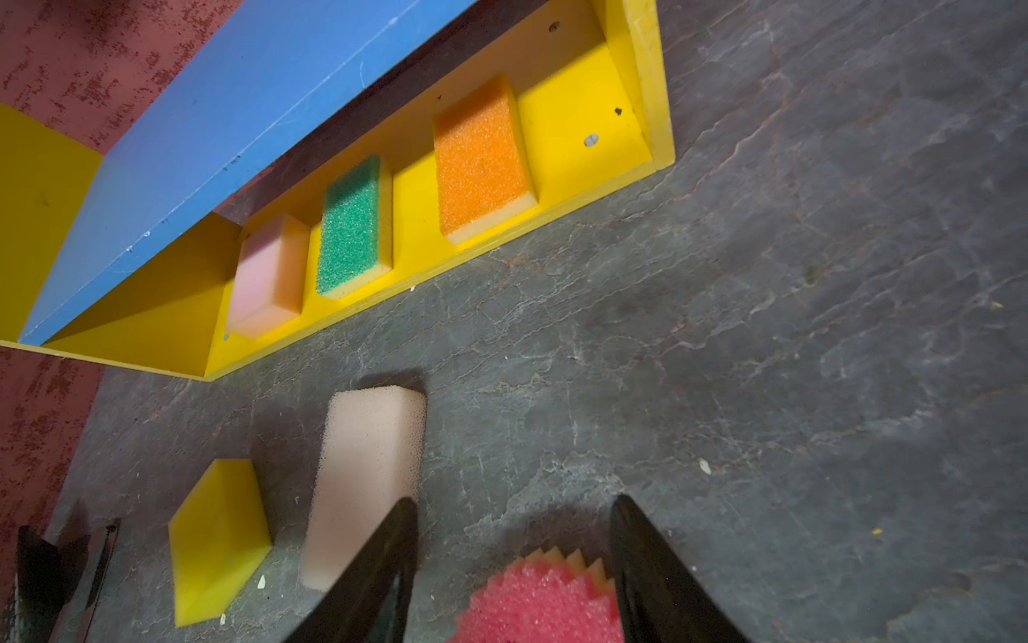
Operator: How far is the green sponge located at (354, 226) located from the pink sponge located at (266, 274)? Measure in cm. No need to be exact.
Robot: About 10 cm apart.
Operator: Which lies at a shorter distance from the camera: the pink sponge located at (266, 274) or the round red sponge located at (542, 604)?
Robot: the round red sponge
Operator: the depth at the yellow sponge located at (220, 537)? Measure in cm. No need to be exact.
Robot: Around 27 cm.
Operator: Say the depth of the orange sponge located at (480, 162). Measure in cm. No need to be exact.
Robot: The camera is 26 cm from the orange sponge located at (480, 162).
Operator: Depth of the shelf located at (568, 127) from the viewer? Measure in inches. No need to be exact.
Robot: That's 10 in.
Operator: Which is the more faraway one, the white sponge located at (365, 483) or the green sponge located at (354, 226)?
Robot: The farther one is the green sponge.
